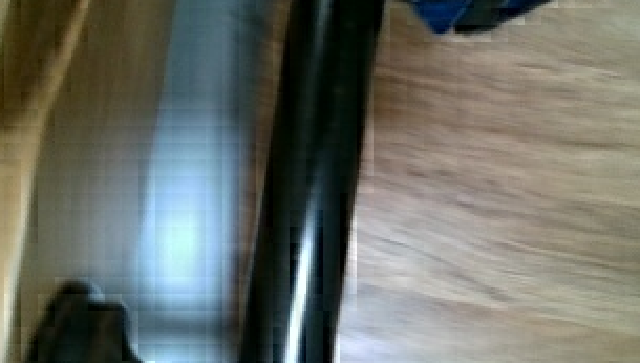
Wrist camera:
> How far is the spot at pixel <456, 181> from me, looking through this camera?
I'd say 21.8cm.
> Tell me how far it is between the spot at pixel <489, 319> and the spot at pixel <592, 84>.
Somewhere around 8.9cm.
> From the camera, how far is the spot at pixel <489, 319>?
It's 21.4cm away.
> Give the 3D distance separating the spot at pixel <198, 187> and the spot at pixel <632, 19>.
Looks like 16.2cm.
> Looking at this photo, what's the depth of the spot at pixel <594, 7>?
I'd estimate 22.7cm.
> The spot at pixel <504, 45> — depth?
22.3cm, roughly.
